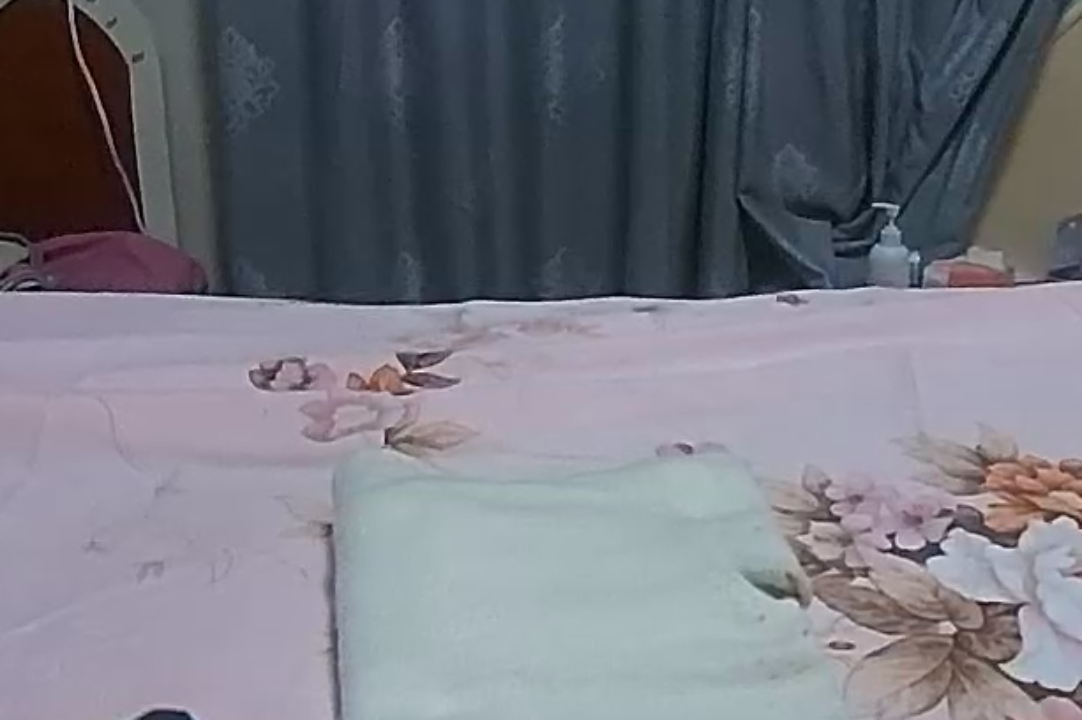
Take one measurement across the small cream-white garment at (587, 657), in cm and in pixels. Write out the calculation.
Real size: about 17.5 cm
Opposite edges: (335, 689), (814, 630)
Size in pixels = sqrt((814 - 335)^2 + (689 - 630)^2) = 483 px
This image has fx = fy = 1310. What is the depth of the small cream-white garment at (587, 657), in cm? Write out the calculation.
Distance = focal length * real size / size in pixels = 1310 * 17.5 / 483 = 47.5 cm
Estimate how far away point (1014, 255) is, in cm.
201.6
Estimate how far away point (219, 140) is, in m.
1.894
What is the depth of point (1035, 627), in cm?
54.4
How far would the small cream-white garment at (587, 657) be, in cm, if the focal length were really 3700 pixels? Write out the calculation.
Distance = focal length * real size / size in pixels = 3700 * 17.5 / 483 = 134.1 cm
